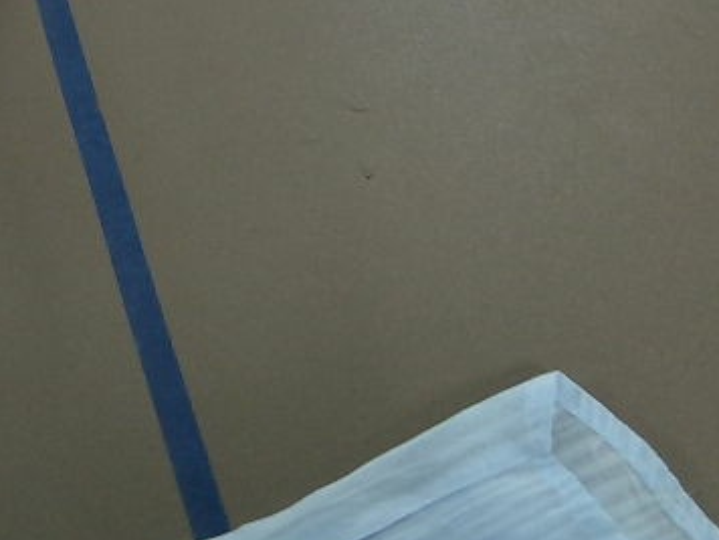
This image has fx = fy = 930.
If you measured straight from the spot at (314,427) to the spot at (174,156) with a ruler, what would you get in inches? 3.6
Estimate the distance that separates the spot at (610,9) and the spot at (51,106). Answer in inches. 6.9
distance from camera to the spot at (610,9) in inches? 11.2
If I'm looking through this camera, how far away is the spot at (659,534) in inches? 9.5
